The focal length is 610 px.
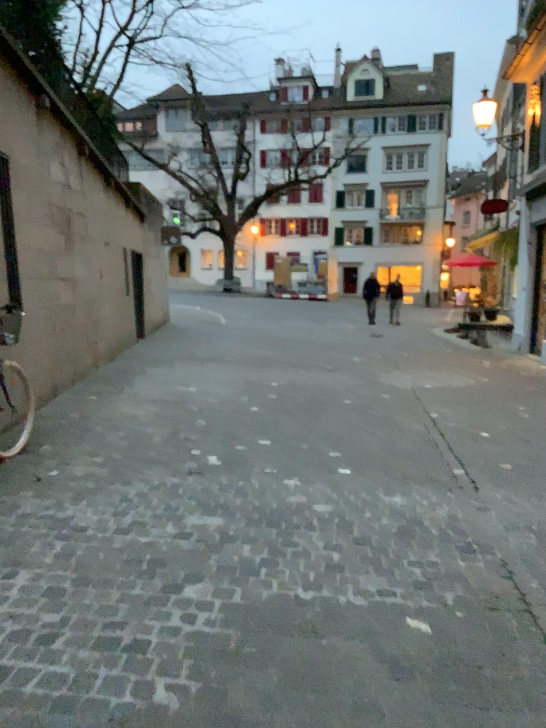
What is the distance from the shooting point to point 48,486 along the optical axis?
3.81m

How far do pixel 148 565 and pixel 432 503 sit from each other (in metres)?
1.88

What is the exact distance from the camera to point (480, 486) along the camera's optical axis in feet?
13.7

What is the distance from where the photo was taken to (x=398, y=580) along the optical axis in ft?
9.19

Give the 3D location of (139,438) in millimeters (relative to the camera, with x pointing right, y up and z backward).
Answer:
(-1089, -673, -4996)

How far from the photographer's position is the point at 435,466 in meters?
4.57

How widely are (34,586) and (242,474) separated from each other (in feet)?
5.91

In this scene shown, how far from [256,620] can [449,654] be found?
0.74 m

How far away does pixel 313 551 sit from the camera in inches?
121

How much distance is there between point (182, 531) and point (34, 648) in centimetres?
111

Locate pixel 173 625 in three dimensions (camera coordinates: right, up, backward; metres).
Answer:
(-0.38, -1.04, -2.35)

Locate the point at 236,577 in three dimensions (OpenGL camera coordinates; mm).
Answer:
(-162, -1004, -2758)

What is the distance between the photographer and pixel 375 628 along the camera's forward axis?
2396 millimetres

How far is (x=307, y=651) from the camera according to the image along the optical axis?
7.34ft

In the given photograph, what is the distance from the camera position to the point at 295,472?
4.33 metres

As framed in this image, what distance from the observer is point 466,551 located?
3.14 metres
